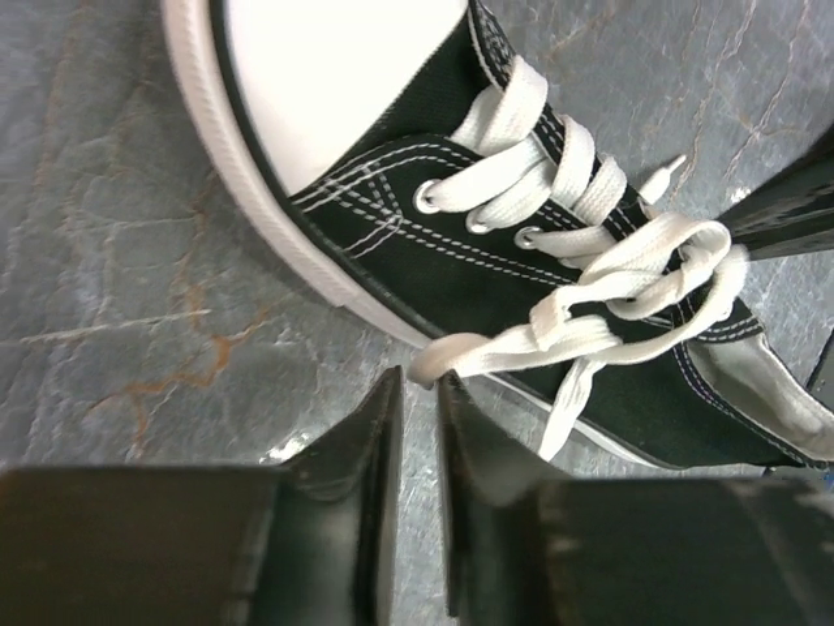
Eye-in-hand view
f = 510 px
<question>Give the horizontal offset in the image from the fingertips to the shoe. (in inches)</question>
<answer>0.6in right</answer>
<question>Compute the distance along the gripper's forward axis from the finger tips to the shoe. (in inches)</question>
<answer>Approx. 1.1in</answer>
